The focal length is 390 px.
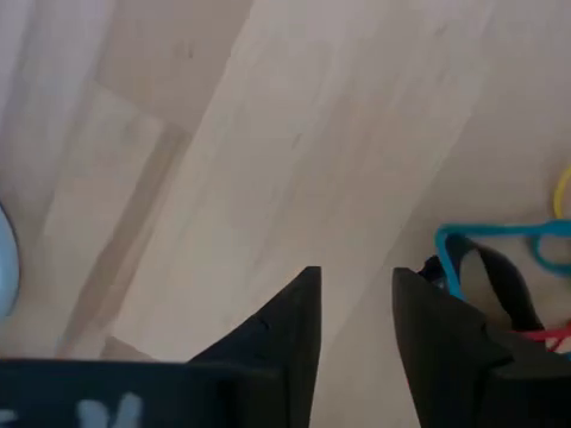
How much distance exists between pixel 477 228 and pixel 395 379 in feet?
0.25

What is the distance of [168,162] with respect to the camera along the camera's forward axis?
0.530 ft

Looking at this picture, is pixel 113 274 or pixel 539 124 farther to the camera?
pixel 113 274

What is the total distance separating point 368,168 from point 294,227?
0.04 meters

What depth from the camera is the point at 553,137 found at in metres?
0.14

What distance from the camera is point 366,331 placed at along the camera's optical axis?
0.16 m

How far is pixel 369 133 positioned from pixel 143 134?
91mm

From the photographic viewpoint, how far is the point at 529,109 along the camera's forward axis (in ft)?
0.45

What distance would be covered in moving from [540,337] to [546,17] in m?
0.12

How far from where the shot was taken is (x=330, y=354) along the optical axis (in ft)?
0.55

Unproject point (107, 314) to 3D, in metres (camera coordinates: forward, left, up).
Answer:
(0.180, 0.081, -0.046)

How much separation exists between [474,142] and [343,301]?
0.272ft

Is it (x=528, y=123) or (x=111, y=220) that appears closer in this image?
(x=528, y=123)

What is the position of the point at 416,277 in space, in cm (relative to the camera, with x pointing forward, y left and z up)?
(9.4, -3.3, -1.6)

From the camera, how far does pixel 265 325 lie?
0.07m

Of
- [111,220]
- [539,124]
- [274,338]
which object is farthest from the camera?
[111,220]

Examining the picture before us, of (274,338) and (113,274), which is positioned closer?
(274,338)

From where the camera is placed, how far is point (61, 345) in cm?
18.7

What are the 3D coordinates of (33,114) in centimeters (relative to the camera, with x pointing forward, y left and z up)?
(16.6, 10.4, 4.1)

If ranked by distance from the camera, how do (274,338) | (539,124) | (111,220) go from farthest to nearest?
(111,220) → (539,124) → (274,338)

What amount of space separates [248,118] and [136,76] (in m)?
0.05

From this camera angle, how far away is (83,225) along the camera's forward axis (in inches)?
6.80

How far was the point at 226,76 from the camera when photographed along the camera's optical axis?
0.497ft
